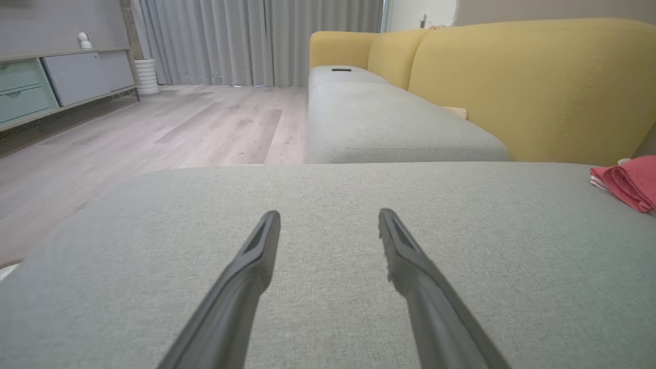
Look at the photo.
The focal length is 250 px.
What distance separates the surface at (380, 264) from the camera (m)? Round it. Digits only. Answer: 0.25
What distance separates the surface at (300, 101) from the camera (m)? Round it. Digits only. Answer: 2.74
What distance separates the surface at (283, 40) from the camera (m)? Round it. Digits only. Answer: 3.32
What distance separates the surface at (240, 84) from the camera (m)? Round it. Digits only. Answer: 3.53
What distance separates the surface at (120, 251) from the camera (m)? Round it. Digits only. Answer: 0.26
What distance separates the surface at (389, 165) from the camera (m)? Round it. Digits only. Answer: 0.48
